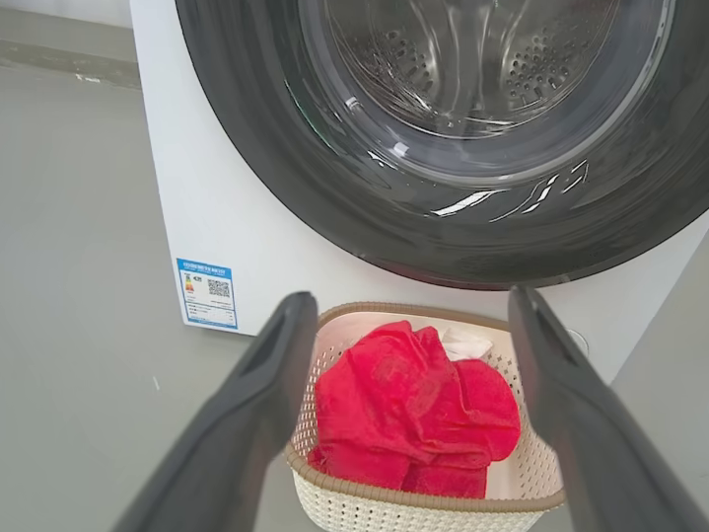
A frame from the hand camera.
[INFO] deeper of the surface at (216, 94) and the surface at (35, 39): the surface at (35, 39)
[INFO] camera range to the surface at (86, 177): 101.2 centimetres
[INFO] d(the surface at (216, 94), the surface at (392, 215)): 19.6 centimetres
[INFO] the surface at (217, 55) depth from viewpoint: 43.0 centimetres
